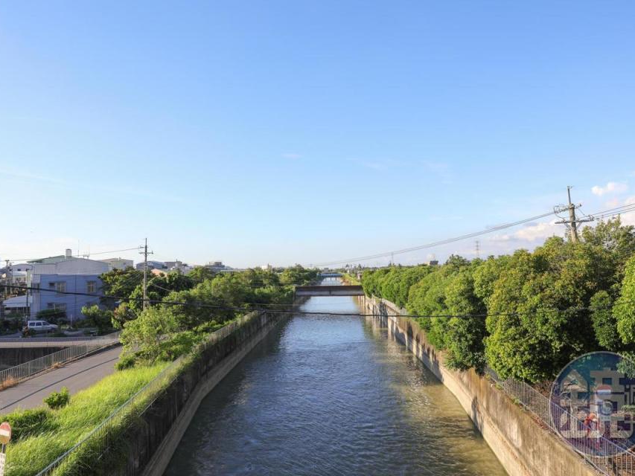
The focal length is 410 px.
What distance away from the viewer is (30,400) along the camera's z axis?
20.5 meters

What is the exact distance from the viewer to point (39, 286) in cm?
5068

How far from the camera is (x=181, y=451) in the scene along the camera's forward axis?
20.1 meters

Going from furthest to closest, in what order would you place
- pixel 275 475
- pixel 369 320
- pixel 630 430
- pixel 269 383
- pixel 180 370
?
pixel 369 320
pixel 269 383
pixel 180 370
pixel 275 475
pixel 630 430

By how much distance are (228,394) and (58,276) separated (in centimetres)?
3744

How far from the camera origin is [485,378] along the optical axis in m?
21.9

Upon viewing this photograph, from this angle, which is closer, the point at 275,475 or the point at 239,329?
the point at 275,475

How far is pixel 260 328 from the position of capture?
53.3m

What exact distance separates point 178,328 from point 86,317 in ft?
84.3

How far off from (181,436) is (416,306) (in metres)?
22.4

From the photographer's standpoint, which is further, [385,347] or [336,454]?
[385,347]

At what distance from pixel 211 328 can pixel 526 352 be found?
28.5 metres

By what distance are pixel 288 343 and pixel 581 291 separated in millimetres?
37947

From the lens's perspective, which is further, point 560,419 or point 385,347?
point 385,347

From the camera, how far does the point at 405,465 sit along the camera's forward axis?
18.3 meters

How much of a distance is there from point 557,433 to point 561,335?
11.3ft

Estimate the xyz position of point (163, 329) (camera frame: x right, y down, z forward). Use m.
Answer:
(-9.65, 5.72, 25.80)

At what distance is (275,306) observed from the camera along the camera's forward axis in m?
67.2

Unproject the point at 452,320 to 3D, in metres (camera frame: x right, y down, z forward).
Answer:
(7.53, 4.59, 22.96)

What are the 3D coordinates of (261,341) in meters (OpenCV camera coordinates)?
(-6.97, 12.97, 51.38)

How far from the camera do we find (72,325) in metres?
49.9

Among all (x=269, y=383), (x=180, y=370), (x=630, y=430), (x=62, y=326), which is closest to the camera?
(x=630, y=430)

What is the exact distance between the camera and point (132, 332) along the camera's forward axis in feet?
82.7
